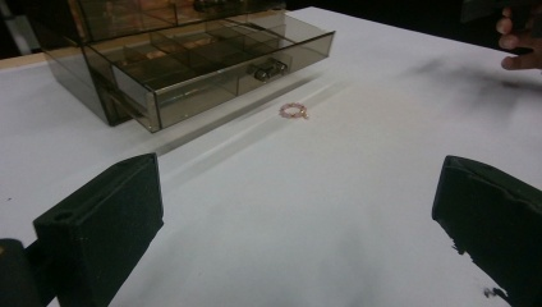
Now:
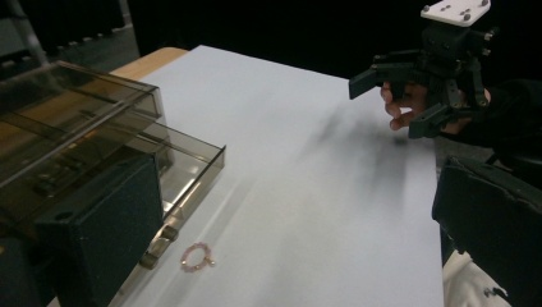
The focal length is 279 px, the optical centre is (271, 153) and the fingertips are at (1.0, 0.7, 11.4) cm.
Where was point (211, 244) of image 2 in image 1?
[307, 107]
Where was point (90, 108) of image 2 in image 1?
out of view
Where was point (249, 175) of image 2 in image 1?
[347, 79]
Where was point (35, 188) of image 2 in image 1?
[194, 5]
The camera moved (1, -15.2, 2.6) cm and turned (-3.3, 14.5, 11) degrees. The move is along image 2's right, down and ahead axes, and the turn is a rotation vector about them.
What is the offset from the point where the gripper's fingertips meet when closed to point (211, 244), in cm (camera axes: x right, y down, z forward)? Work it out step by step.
Match in image 1: (307, 107)
Lens distortion: small
Corrected for the turn = (307, 107) rotated by (3.3, -14.5, -11) degrees = (225, 91)
Disparity in y = 91 - 244 = -153 px
Pixels from centre = 91 - 153 = -62 px
Depth = (focal length · move down - pixels from centre · move ahead) / disparity = (279 · (-15.2) - (-62) · 2.6) / (-153) = (-4240.8 - (-161.2)) / (-153) = -4079.6 / (-153) = 26.7 cm
Right of the camera = (x - centre x) · depth / focal length = (211 - 271) · 26.7 / 279 = -5.7 cm
Down from the camera = (y - centre y) · depth / focal length = (244 - 153) · 26.7 / 279 = 8.7 cm
From the fingertips = (right, down, depth) - fingertips = (-5.7, 8.7, 26.7) - (1.0, 0.7, 11.4) = (-6.7, 8.0, 15.3) cm
Would closing now pinch that exact spot? no
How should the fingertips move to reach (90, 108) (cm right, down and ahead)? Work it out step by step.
Match in image 1: out of view, so can't triangulate
Depth ≈ 27.7 cm
Right of the camera ≈ -18.2 cm
Down from the camera ≈ -4.6 cm
From the fingertips = (right, down, depth) - fingertips = (-18.2, -4.6, 27.7) - (1.0, 0.7, 11.4) = (-19.2, -5.3, 16.3) cm
Would closing now pinch that exact spot? no
